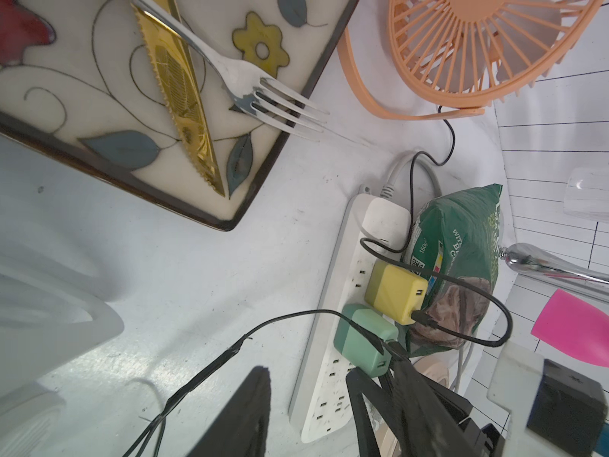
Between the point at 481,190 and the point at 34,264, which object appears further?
the point at 481,190

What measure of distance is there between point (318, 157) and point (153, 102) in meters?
0.12

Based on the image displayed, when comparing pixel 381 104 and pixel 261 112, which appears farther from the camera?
pixel 381 104

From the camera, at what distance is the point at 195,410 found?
8.07 inches

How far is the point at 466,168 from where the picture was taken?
384 mm

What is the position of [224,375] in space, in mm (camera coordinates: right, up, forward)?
(-65, -113, 214)

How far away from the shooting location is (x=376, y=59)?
226mm

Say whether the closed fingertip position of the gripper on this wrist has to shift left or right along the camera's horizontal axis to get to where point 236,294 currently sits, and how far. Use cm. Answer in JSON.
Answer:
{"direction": "left", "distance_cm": 5.6}

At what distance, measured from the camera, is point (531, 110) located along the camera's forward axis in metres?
0.36

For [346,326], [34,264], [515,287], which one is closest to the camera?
[34,264]

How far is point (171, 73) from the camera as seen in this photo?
5.02 inches

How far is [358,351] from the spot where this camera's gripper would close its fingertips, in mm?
144

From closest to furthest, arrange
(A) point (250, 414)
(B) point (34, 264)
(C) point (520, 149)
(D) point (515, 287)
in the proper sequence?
(A) point (250, 414), (B) point (34, 264), (C) point (520, 149), (D) point (515, 287)

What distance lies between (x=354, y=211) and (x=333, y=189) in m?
0.03

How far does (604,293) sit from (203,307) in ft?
2.97

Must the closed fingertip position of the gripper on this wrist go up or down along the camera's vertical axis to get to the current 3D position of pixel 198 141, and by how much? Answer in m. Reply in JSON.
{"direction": "up", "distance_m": 0.094}

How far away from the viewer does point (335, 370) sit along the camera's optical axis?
25.4 cm

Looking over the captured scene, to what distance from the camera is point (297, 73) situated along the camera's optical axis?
169 millimetres

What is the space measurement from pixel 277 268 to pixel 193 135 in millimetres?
118

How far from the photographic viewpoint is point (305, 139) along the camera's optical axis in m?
0.20

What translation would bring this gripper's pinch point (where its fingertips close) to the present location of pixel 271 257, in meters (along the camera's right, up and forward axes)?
(-0.031, 0.028, 0.117)

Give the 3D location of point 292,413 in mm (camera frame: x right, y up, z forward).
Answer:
(-12, -174, 259)

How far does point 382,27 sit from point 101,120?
0.22 m

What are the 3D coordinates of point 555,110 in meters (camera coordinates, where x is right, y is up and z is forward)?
(0.350, 0.154, 0.339)

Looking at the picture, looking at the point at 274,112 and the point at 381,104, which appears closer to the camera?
the point at 274,112

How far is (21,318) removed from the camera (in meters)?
0.13

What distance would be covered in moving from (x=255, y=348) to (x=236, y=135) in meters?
0.17
